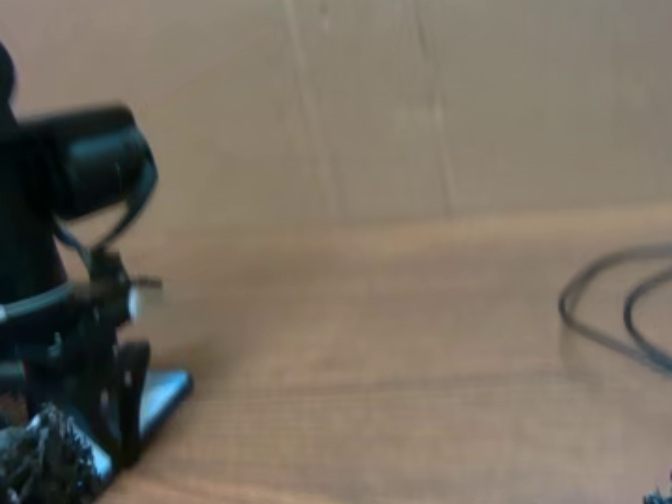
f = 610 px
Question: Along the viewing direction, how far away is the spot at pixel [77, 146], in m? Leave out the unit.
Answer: 0.365

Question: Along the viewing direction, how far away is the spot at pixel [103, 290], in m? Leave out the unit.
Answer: 0.412

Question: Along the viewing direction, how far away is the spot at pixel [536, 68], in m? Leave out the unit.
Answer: 0.554

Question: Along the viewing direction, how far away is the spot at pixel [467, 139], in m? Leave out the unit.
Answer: 0.610

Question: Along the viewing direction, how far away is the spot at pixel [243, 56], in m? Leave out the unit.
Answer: 0.668

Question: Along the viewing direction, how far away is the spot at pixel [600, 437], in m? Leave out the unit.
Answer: 0.332

